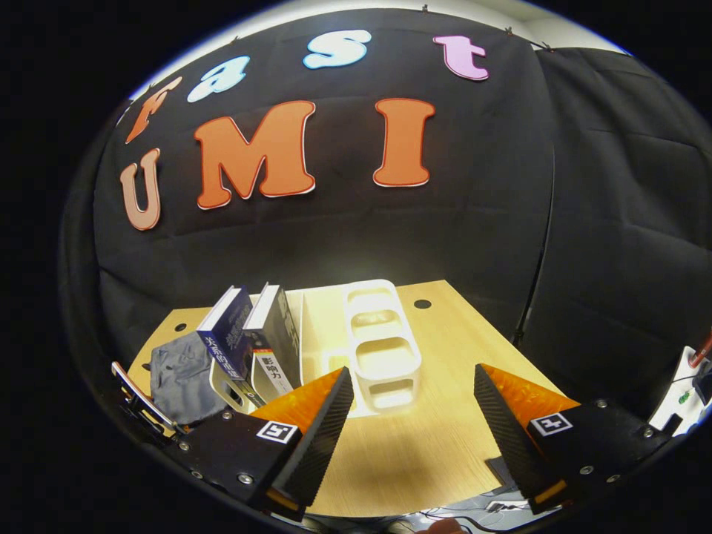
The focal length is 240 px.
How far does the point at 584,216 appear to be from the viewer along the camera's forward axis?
47.6 cm

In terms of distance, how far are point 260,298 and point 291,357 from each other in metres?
0.129

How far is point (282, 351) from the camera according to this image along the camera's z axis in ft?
1.113

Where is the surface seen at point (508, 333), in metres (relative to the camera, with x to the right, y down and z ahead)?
(0.691, 0.354, 0.890)

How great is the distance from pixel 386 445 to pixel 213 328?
33.6cm

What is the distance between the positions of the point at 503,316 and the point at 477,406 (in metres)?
0.667

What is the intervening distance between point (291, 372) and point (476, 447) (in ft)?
1.119

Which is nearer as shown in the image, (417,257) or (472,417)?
(472,417)

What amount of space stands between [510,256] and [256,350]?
2.862 feet

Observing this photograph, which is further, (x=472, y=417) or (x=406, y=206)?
(x=406, y=206)

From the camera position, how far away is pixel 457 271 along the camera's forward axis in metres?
0.794

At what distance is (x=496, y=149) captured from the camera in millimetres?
566

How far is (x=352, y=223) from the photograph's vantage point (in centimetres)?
68.2

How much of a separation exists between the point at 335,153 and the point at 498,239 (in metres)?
0.632

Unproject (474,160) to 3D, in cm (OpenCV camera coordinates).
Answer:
(34.1, -37.6, 58.9)

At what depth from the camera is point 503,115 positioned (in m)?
0.496

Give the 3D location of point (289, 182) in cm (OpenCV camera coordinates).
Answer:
(-18.7, -25.4, 58.4)

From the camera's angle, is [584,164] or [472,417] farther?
[584,164]

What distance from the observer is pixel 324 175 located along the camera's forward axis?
590 mm

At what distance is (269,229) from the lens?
668 mm

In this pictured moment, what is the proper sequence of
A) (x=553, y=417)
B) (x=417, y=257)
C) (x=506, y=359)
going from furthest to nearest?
(x=417, y=257)
(x=506, y=359)
(x=553, y=417)

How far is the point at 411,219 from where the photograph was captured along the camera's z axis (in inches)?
27.12

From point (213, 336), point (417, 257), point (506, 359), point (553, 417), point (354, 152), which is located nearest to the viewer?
point (553, 417)
